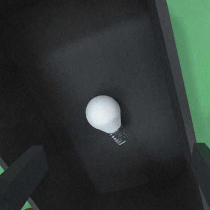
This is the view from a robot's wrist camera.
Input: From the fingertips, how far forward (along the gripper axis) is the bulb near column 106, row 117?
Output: 7.0cm
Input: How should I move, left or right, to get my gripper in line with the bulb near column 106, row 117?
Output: left
